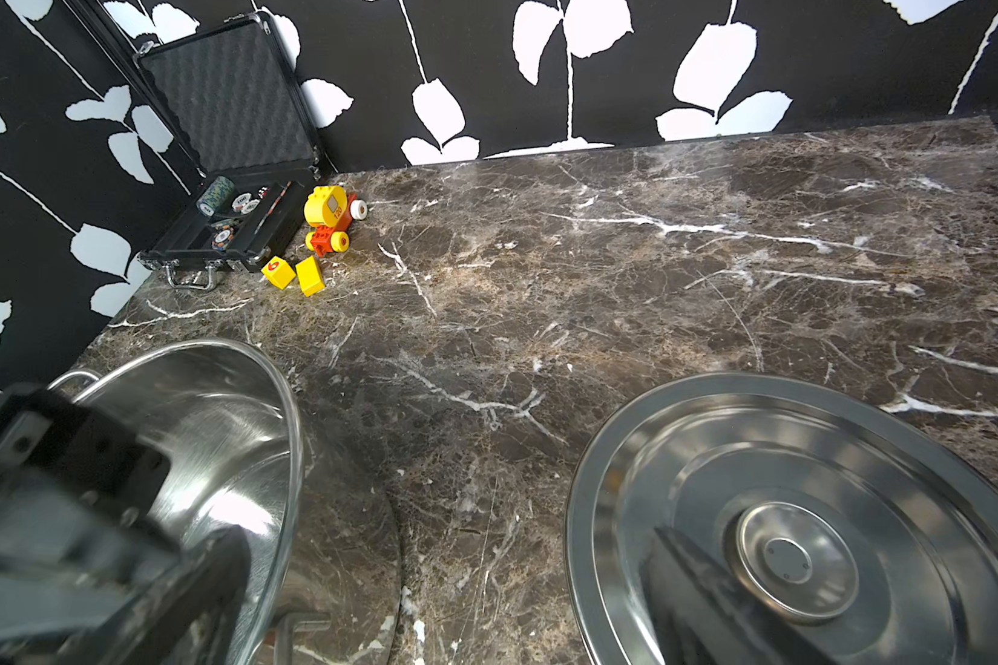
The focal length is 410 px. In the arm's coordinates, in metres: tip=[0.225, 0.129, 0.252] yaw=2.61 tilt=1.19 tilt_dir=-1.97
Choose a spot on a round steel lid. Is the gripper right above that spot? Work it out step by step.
Round steel lid: at (858, 527)
Spot straight below the gripper: (550, 638)
Gap right in the image ≈ 0.191 m
Gap up in the image ≈ 0.046 m
Image right, in the arm's axes = (cos(yaw), sin(yaw)) = (cos(2.61), sin(2.61)) = (-0.862, 0.507)
Image up, in the arm's axes = (-sin(yaw), cos(yaw)) = (-0.507, -0.862)
Move = gap right × image right + gap up × image up = 0.191 × (-0.862, 0.507) + 0.046 × (-0.507, -0.862) = (-0.188, 0.057) m
Target = tip + move = (0.225, 0.129) + (-0.188, 0.057) = (0.037, 0.186) m
Length of the move = √((-0.188)² + 0.057²) = 0.196 m
Lined up (within 0.02 m)? 0.196 ≥ 0.02, so no
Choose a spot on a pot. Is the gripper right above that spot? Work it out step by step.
Pot: at (204, 399)
Spot straight below the gripper: (550, 638)
Gap right in the image ≈ -0.219 m
Gap up in the image ≈ 0.126 m
Image right, in the arm's axes = (cos(yaw), sin(yaw)) = (cos(2.61), sin(2.61)) = (-0.862, 0.507)
Image up, in the arm's axes = (-sin(yaw), cos(yaw)) = (-0.507, -0.862)
Move = gap right × image right + gap up × image up = -0.219 × (-0.862, 0.507) + 0.126 × (-0.507, -0.862) = (0.125, -0.220) m
Target = tip + move = (0.225, 0.129) + (0.125, -0.220) = (0.350, -0.091) m
Length of the move = √(0.125² + (-0.220)²) = 0.253 m
Lined up (within 0.02 m)? 0.253 ≥ 0.02, so no
